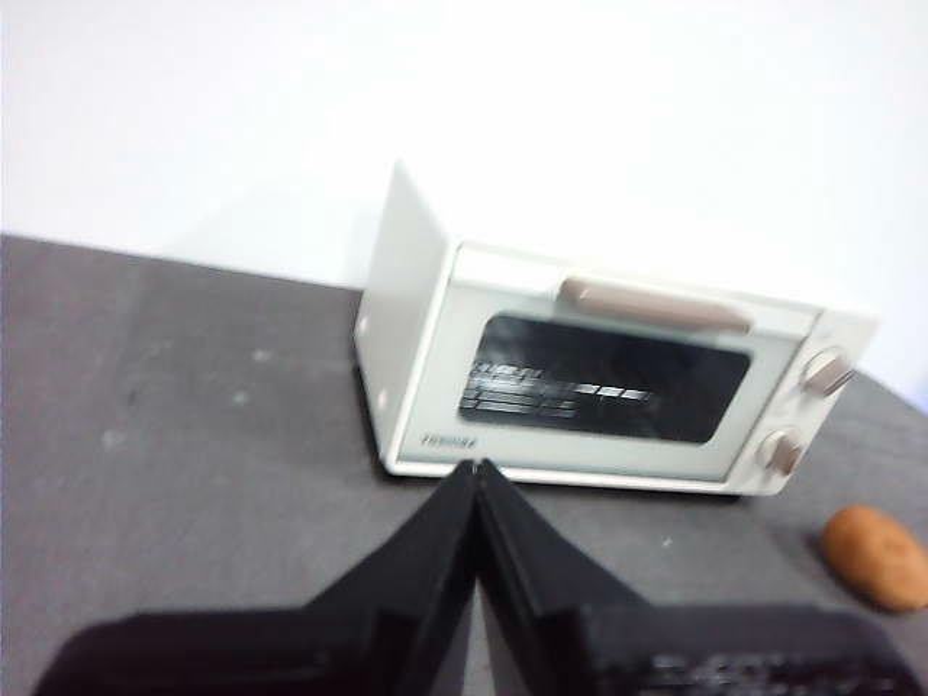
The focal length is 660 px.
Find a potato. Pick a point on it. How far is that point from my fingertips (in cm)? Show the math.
Where the fingertips would meet: pixel (480, 507), depth ≈ 12.3 cm
Potato: pixel (877, 557), depth ≈ 52.0 cm
Ahead = object depth − fingertip depth = 52.0 − 12.3 = 39.7 cm
Right of the fingertips ≈ 31.6 cm
Down from the fingertips ≈ 13.4 cm
Distance = √(ahead² + right² + down²) = √(39.7² + 31.6² + 13.4²) = 52.5 cm
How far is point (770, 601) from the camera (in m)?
0.496
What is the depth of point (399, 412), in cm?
44.0
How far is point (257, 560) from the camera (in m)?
0.391
